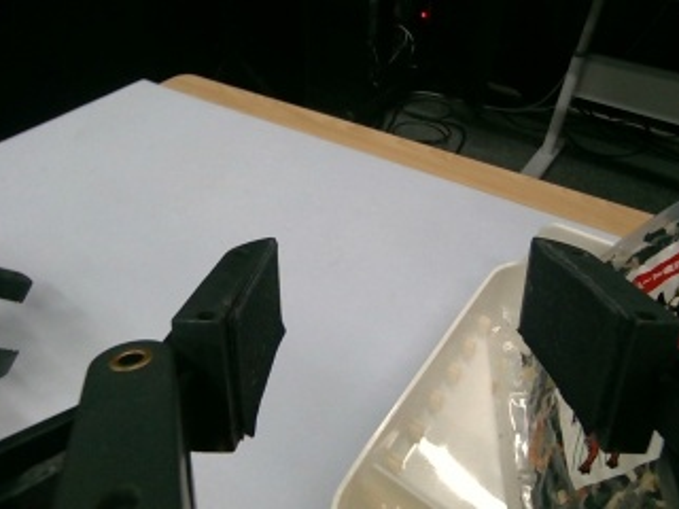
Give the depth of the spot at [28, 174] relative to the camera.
20 inches

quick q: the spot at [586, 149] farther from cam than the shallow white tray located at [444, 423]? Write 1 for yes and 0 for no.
1

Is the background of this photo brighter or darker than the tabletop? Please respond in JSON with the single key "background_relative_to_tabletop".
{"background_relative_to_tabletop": "darker"}

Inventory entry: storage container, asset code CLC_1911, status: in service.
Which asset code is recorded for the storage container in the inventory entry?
The recorded asset code is CLC_1911.

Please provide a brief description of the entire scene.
Dark gripper jaws extend over a table with a white surface and a wooden edge. At the right, a pale tray holds clear plastic packaging with dark, mottled contents and red and white printing. The dim background contains loose cables on the floor and a light-coloured metal support.

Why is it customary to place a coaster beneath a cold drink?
A coaster protects the furniture from the moisture that condenses on the outside of the glass.

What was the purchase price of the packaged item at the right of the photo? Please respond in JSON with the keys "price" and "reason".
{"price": null, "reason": "The purchase price cannot be determined from the photo."}

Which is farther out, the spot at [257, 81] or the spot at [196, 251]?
the spot at [257, 81]

